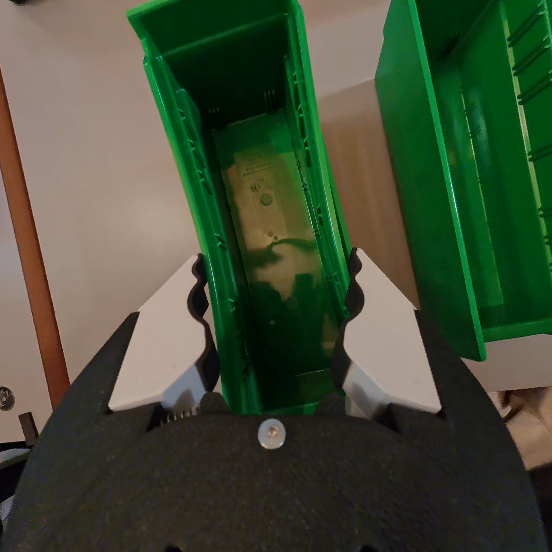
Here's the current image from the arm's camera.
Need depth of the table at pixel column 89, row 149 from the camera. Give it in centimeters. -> 29.7 centimeters
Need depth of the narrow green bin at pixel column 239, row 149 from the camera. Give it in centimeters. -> 23.7 centimeters
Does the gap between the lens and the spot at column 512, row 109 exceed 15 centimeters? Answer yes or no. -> Yes
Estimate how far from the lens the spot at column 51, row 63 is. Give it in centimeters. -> 29.7 centimeters
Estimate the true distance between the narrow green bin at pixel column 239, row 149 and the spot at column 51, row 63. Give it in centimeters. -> 29.4 centimeters
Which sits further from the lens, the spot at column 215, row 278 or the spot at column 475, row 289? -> The spot at column 475, row 289
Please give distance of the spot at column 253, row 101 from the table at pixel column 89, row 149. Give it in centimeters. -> 23.1 centimeters
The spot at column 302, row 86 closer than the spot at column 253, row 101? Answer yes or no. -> Yes
